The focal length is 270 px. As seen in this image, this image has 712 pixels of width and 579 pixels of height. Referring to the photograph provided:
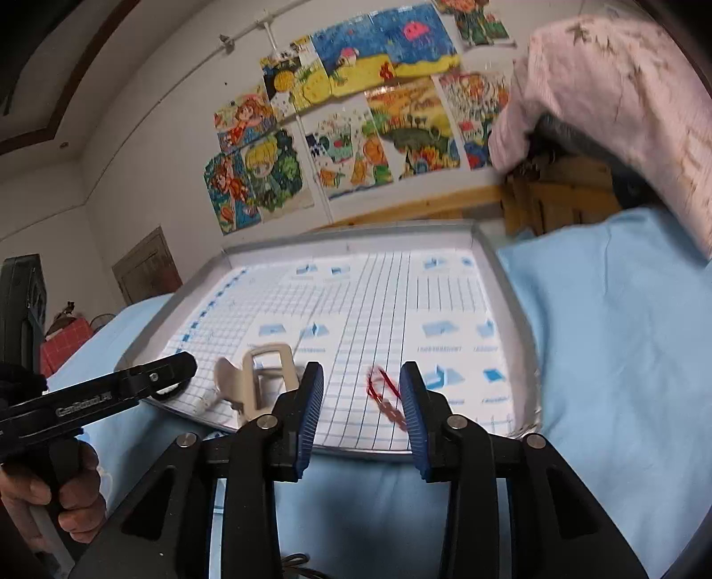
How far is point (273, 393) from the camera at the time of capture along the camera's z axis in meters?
0.174

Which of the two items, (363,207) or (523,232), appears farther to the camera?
(363,207)

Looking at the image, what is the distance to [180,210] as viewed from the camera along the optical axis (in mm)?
1175

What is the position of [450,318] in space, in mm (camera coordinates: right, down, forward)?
(73, 14, 210)

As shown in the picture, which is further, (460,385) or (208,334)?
(208,334)

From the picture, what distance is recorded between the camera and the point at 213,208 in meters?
1.129

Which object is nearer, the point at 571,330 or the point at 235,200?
the point at 571,330

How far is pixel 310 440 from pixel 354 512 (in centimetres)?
6.8

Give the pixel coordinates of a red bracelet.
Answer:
[385,397]

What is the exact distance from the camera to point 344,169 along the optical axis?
93.7 centimetres

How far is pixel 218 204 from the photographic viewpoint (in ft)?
3.650

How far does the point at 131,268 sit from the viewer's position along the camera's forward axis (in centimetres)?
149.5

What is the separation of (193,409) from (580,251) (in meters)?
0.371

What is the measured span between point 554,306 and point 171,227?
1.655 m

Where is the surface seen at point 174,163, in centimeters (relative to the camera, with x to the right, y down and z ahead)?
(-96.7, -71.8, 106.7)

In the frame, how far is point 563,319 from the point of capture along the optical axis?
153 millimetres

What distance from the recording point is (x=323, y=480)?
12.9cm

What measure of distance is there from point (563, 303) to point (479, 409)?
0.104 metres
